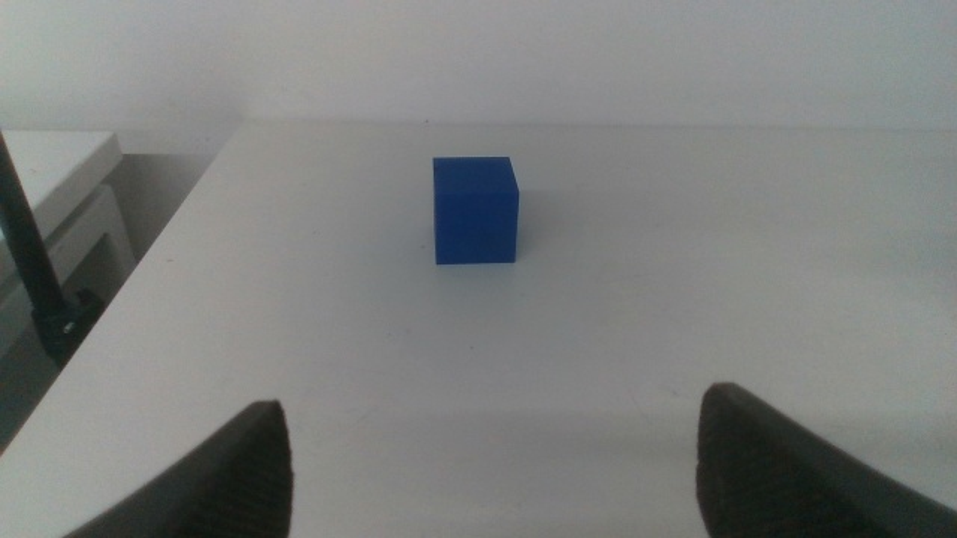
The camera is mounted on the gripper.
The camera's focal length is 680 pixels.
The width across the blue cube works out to 5.1cm.
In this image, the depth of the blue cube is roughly 40.8cm.
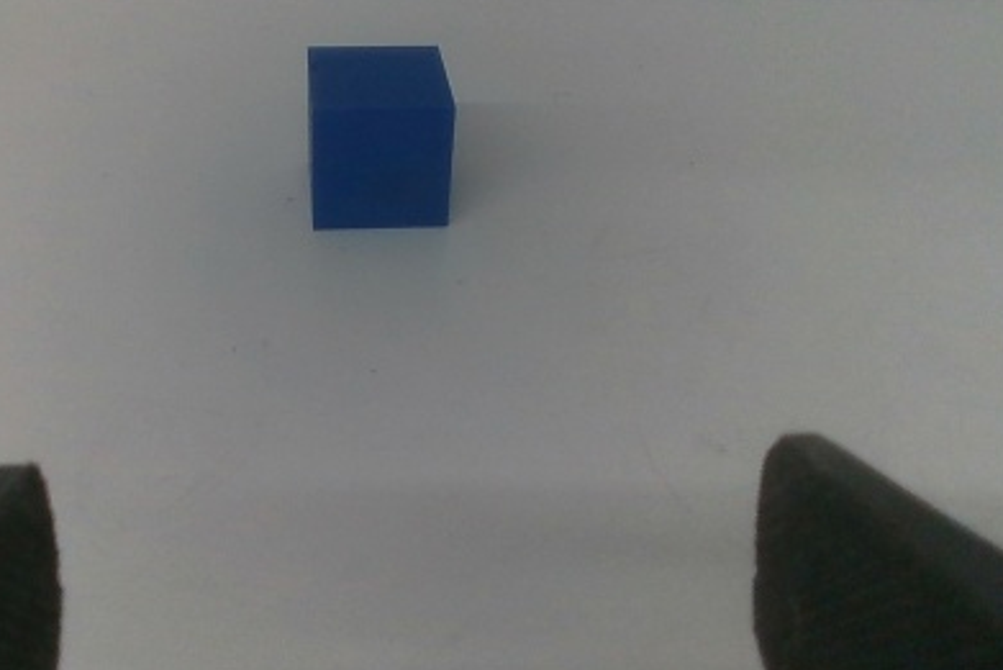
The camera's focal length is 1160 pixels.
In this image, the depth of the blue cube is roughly 40.9cm.
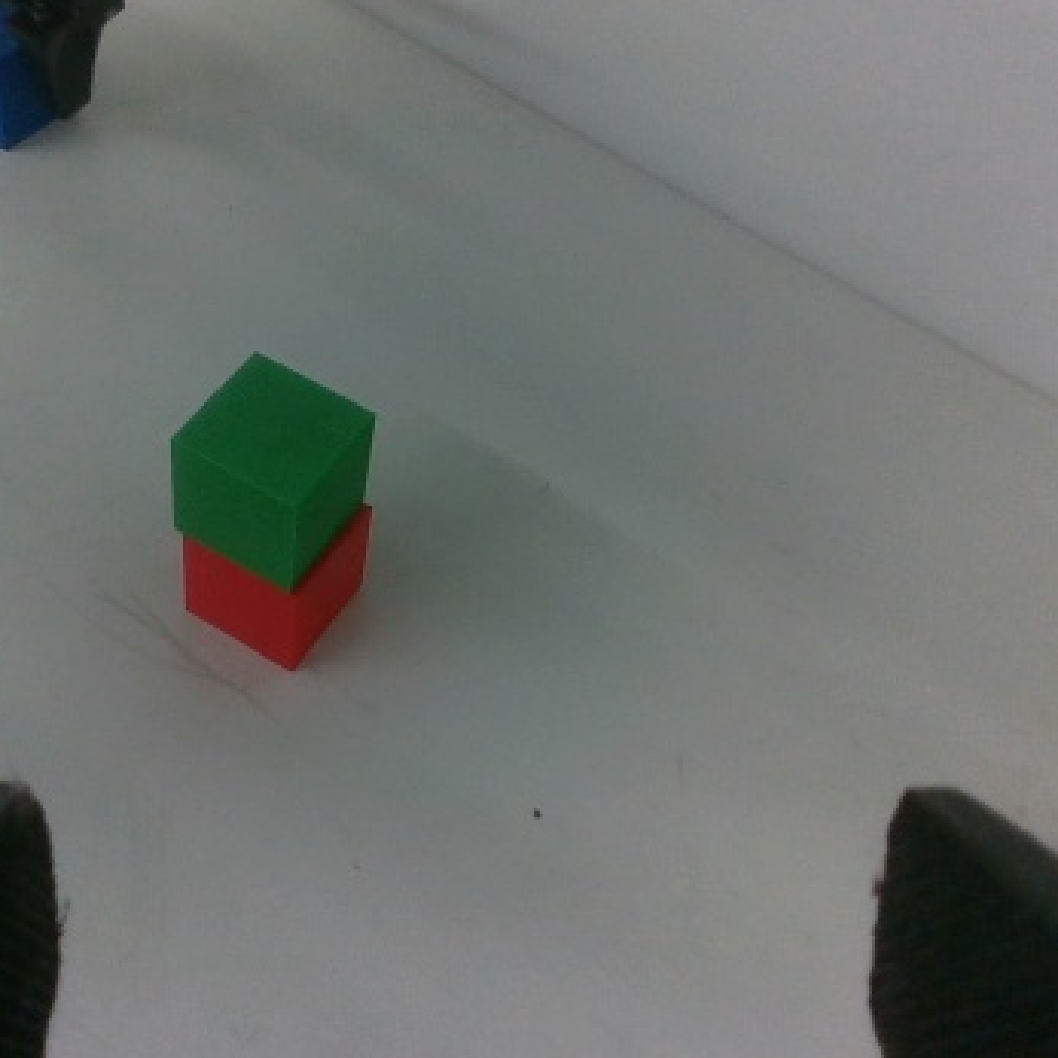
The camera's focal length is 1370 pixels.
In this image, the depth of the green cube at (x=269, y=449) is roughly 45.0cm.
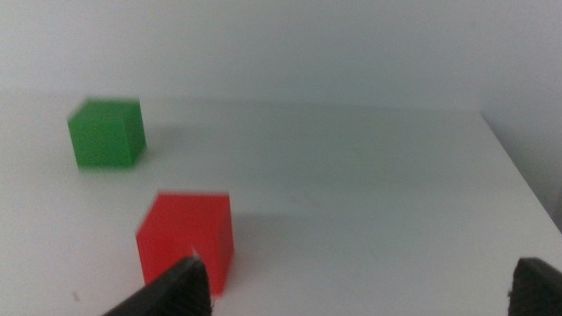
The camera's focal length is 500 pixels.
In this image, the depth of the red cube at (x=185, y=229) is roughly 31.7cm.
